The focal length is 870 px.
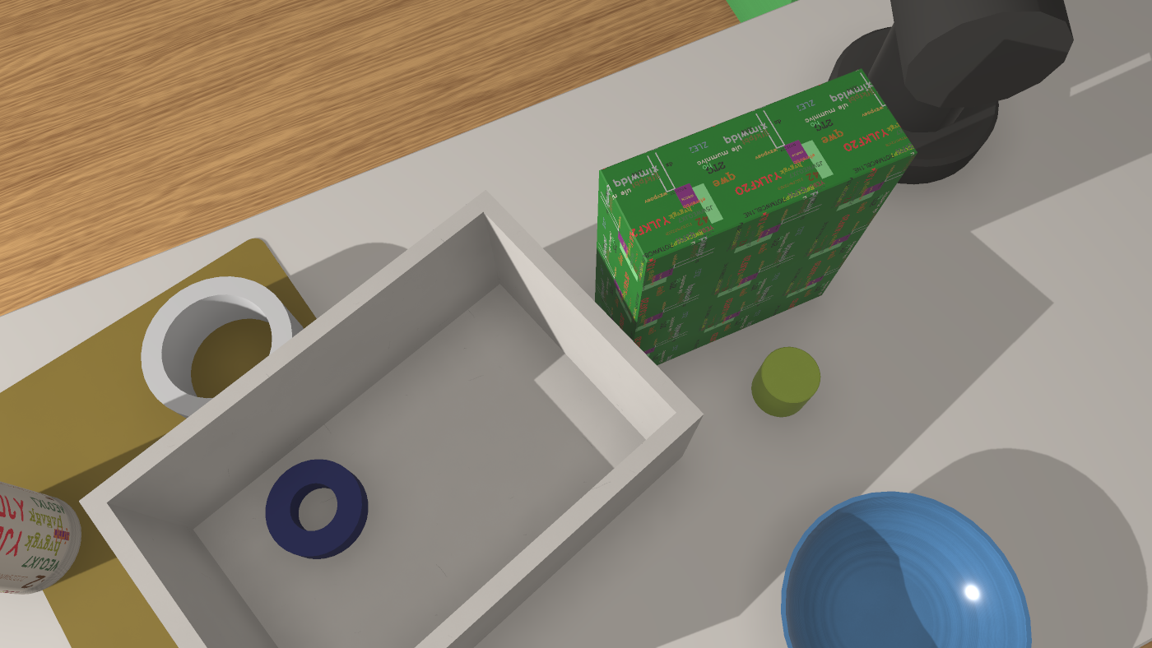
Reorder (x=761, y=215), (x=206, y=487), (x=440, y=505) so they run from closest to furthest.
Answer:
(x=761, y=215)
(x=206, y=487)
(x=440, y=505)

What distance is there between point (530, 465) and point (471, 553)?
0.236 ft

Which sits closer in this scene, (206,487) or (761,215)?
(761,215)

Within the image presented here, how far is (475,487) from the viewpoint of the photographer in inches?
24.13

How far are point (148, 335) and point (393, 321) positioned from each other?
177 mm

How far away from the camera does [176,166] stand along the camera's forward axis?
1721mm

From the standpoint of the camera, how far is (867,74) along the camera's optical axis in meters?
0.695

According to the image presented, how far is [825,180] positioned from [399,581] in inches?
14.88

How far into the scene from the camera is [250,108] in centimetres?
176.7

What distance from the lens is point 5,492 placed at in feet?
1.769

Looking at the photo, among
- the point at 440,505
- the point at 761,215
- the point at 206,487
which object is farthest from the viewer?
the point at 440,505

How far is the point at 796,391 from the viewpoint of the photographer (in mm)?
598

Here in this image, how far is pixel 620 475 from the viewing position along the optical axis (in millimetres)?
498

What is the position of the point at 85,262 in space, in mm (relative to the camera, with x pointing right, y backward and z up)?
(-928, -1649, 116)

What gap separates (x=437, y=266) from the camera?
0.569 meters

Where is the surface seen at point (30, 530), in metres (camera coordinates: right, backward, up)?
(-0.344, -0.550, -0.130)

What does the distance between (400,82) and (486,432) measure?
52.21 inches

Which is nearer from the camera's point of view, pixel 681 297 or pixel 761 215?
pixel 761 215

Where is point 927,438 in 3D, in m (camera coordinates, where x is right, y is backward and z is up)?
(0.253, -0.627, -0.082)

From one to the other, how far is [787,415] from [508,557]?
222 millimetres

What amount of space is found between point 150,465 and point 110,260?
52.29 inches

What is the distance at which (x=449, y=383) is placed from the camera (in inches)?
25.19

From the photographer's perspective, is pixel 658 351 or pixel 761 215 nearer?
pixel 761 215
